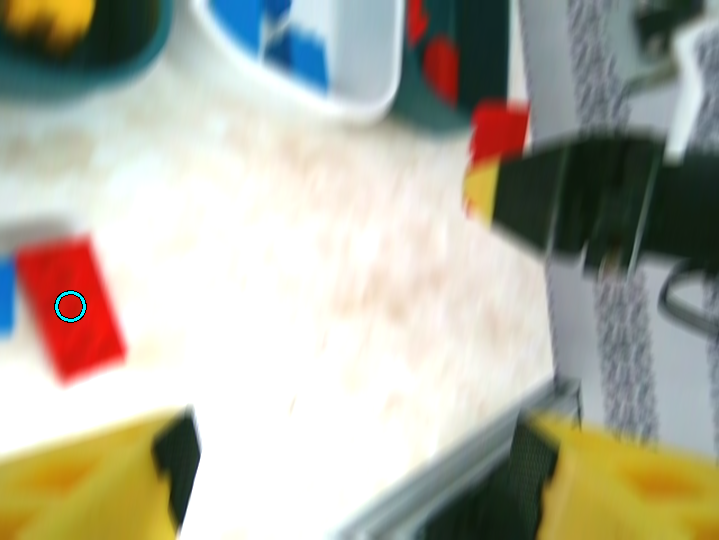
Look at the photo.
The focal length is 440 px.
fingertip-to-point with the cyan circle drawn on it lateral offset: Left 13.4 centimeters.
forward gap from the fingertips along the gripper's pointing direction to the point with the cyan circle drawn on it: 10.8 centimeters.
